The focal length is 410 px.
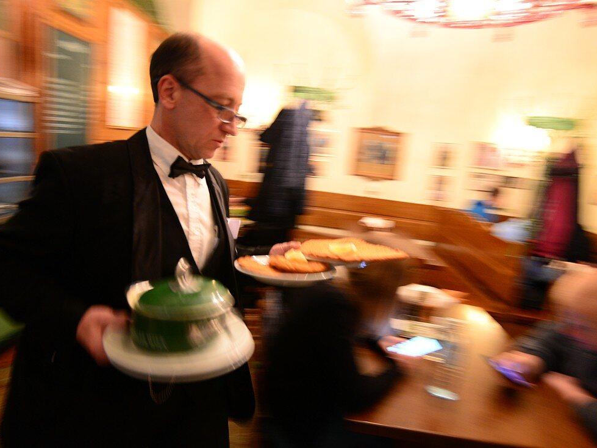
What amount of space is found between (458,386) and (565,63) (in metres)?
6.61

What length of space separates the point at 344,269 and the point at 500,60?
643 centimetres

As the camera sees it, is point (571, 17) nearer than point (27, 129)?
No

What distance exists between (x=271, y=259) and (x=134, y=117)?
4197 mm

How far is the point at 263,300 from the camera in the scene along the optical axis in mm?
3774

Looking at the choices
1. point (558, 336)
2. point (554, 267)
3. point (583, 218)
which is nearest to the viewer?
point (558, 336)

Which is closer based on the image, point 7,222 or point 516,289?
point 7,222

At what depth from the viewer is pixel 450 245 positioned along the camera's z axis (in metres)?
5.75

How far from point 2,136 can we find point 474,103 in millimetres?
6486

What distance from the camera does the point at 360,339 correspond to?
176 centimetres

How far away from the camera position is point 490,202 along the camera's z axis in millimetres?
6649

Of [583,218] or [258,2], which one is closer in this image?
[583,218]

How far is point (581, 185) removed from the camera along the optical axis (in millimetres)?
5234

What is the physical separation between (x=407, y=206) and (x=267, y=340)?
5620mm

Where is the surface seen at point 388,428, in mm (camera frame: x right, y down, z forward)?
(289, 655, 1310)

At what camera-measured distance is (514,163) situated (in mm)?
6572

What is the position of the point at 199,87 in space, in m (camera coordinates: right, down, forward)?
(-0.30, -0.42, 1.24)

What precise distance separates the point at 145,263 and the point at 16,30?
3028 mm

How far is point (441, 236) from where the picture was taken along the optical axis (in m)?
6.52

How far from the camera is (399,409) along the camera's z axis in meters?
1.40

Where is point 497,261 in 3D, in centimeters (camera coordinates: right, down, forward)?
(188, 35, 387)

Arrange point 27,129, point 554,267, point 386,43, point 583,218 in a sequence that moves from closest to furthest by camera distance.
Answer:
point 27,129 < point 554,267 < point 583,218 < point 386,43

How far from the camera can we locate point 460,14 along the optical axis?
3.47 m
